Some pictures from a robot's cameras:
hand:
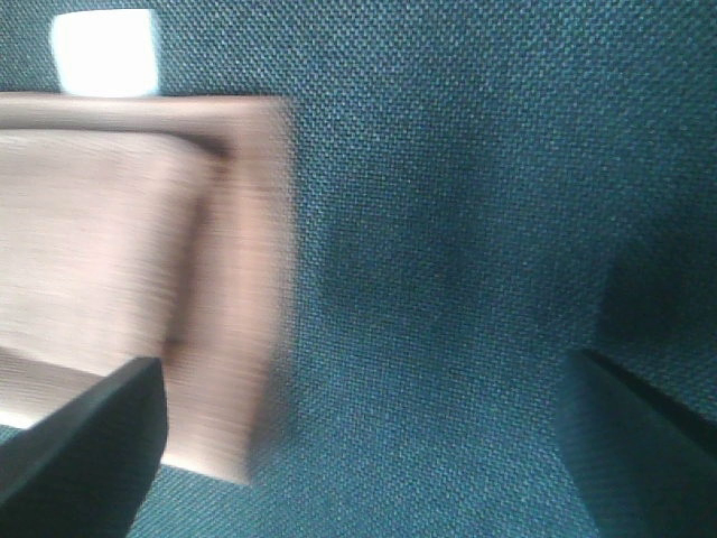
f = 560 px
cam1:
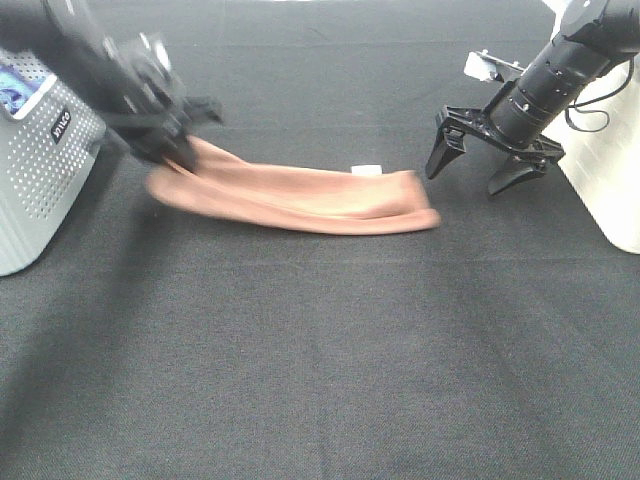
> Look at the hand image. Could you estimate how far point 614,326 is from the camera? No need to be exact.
0.13 m
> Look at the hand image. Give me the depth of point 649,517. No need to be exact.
0.09 m
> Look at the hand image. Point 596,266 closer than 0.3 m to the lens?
yes
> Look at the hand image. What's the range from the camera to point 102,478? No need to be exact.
0.09 m
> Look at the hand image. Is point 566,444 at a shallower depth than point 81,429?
no
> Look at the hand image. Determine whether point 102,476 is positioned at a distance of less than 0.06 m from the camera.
no
